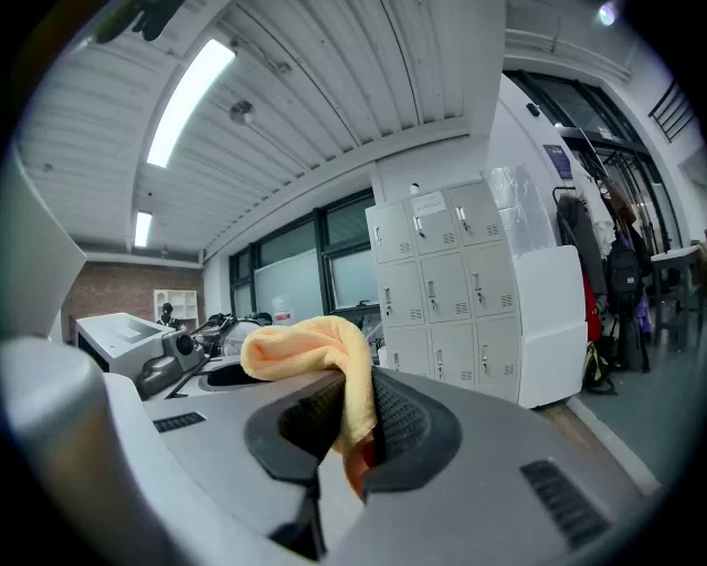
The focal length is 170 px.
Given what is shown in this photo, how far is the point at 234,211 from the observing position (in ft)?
8.226

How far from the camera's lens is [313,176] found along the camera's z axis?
203.2 cm

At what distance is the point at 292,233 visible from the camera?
283.7cm

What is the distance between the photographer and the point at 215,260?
351.9 cm

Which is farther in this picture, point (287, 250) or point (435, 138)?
point (287, 250)

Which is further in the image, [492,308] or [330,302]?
[330,302]

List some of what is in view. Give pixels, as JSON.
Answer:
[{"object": "cloth", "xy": [309, 345]}]

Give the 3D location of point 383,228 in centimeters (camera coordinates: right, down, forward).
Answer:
(21.3, -41.3, 120.4)

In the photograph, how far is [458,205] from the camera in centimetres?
96.8

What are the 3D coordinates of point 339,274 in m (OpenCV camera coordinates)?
(-0.224, -0.126, 2.375)

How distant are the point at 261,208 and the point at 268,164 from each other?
3.255ft

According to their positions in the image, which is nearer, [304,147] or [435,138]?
[435,138]

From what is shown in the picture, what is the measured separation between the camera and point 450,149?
1.353 m

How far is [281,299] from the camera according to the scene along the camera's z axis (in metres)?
1.964

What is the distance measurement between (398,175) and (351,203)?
0.854m

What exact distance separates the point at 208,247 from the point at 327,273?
3.847 m

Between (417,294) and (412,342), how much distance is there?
33.6 centimetres

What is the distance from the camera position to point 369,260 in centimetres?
217.4
